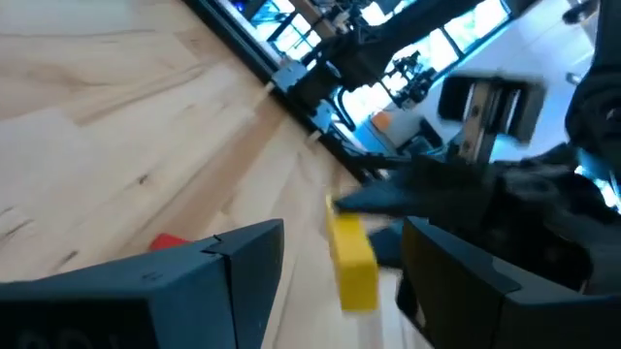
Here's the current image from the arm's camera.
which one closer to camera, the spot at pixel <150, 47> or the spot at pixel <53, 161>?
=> The spot at pixel <53, 161>.
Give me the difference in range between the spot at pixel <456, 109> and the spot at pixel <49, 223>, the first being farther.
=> 3.0 cm.
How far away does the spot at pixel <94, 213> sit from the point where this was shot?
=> 18.8 cm.
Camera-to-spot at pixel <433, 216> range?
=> 17.1 cm.
